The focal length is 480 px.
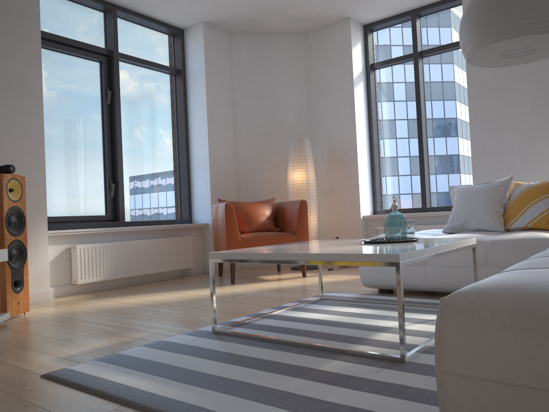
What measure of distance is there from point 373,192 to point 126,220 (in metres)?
2.98

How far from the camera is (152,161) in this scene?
18.2ft

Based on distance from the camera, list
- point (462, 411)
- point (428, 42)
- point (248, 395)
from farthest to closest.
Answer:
point (428, 42), point (248, 395), point (462, 411)

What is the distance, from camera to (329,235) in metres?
5.94

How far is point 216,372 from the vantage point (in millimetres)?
1885

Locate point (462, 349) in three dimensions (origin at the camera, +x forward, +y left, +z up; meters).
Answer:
(1.08, -0.43, -0.33)

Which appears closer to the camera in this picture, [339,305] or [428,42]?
[339,305]

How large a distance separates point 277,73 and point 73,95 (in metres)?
2.49

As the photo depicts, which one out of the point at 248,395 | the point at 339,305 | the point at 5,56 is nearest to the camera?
the point at 248,395

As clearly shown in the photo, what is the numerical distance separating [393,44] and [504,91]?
5.55 feet

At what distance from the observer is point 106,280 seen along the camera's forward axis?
15.2ft

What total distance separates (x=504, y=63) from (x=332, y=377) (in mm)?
2143

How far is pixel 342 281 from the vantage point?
4.39 meters

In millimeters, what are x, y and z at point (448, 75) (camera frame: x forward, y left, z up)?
(5489, -2009, 1501)

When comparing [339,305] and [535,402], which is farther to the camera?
[339,305]

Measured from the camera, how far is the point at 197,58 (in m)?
5.73

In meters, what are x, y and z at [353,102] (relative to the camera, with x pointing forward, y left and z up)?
(5.73, -0.95, 1.24)

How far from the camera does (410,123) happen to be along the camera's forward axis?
5771 millimetres

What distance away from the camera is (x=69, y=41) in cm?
475

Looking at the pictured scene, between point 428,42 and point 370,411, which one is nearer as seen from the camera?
point 370,411

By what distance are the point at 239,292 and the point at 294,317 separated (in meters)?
1.29

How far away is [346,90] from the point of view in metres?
5.78

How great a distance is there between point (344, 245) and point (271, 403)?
1.23 metres
